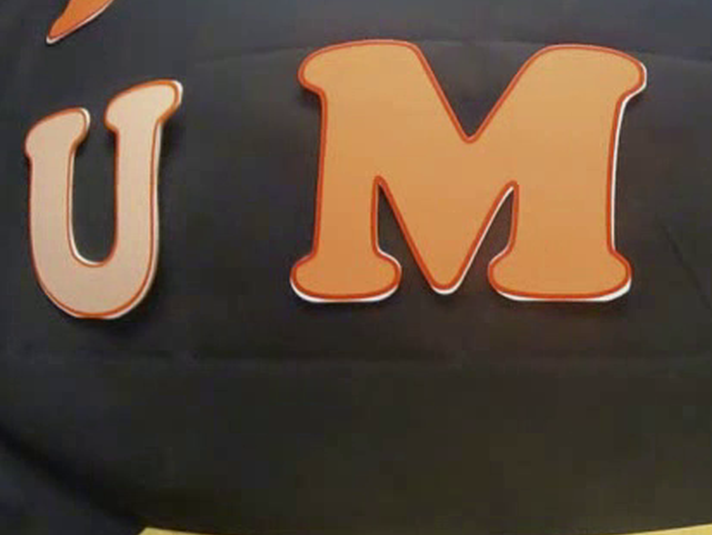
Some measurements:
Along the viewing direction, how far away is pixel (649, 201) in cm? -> 53.5
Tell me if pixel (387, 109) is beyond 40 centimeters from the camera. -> yes
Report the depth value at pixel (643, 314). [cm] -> 55.6
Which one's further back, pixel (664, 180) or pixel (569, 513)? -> pixel (569, 513)
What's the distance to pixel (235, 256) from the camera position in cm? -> 64.0
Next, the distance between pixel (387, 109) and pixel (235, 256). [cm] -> 24.4
